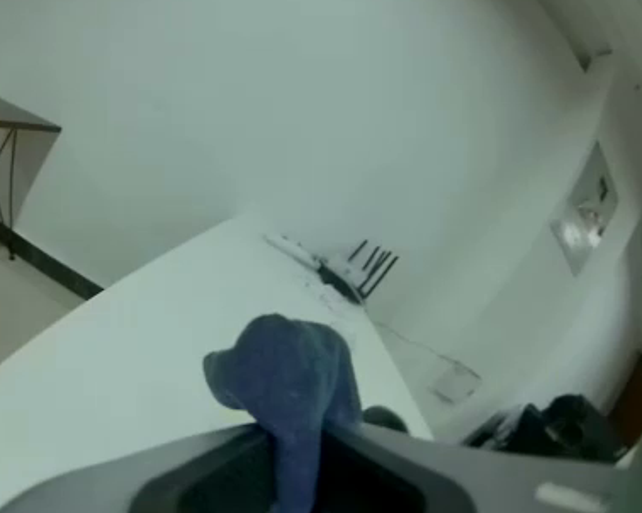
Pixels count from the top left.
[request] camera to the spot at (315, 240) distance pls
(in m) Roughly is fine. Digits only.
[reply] 1.12
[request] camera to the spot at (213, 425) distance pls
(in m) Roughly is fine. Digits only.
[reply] 0.19
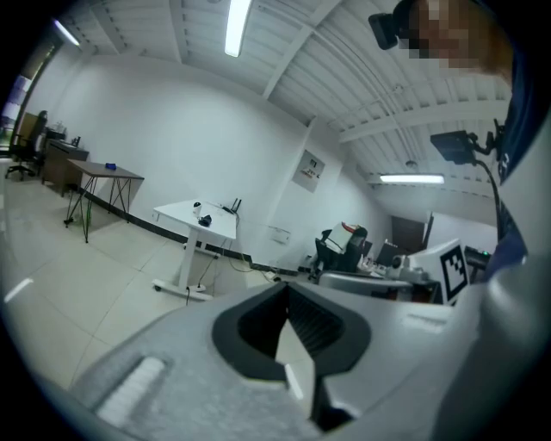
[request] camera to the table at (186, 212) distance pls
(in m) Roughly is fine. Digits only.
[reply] 0.89
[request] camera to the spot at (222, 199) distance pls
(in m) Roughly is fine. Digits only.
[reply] 1.83
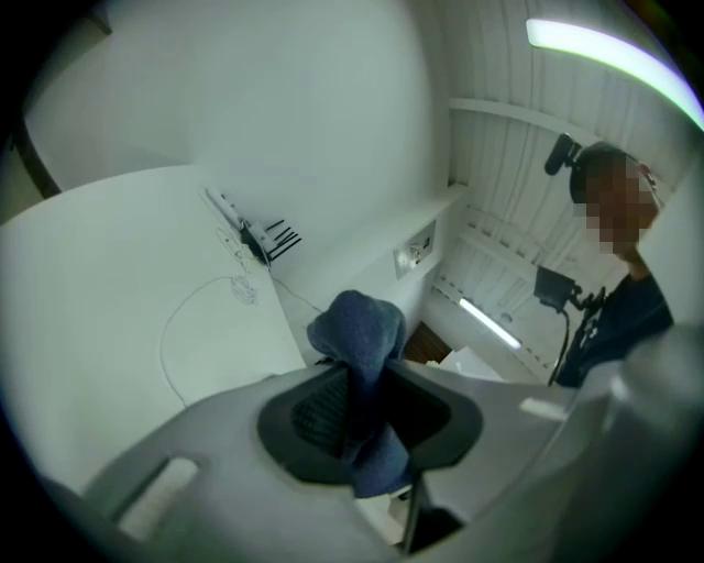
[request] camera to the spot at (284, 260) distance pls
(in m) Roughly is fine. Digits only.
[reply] 1.08
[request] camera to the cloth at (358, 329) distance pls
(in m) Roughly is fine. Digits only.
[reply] 0.09
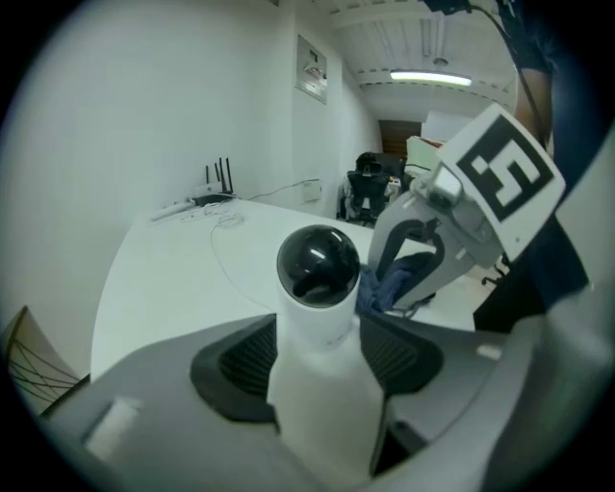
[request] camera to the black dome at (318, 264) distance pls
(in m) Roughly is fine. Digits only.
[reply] 0.07
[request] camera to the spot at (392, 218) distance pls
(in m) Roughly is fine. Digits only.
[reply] 0.14
